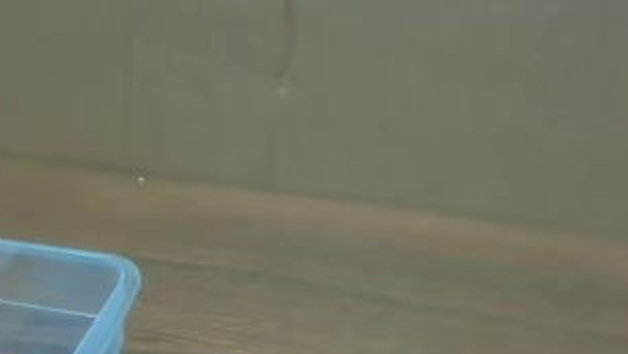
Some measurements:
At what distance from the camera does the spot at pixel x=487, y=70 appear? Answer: Approximately 59.0 centimetres.
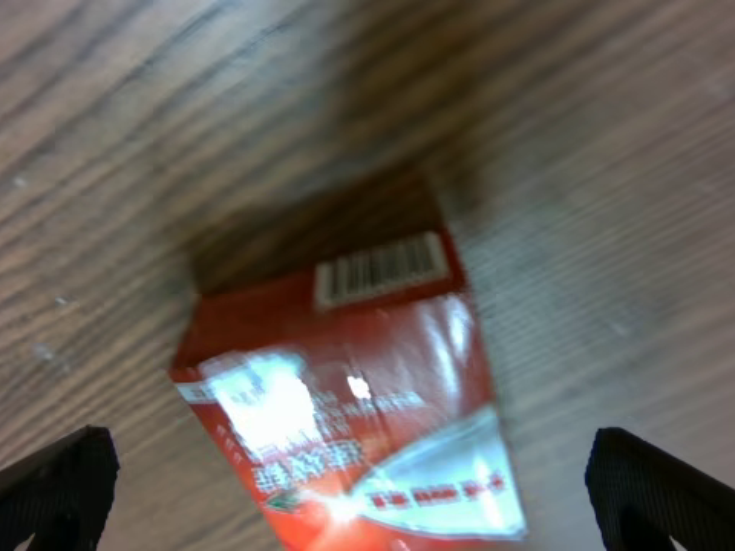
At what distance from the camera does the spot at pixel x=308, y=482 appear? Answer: Approximately 11.7 centimetres.
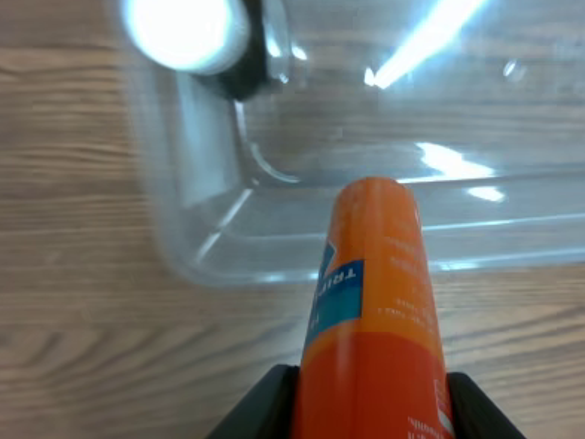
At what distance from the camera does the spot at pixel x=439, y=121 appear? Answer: Approximately 25.3 centimetres.
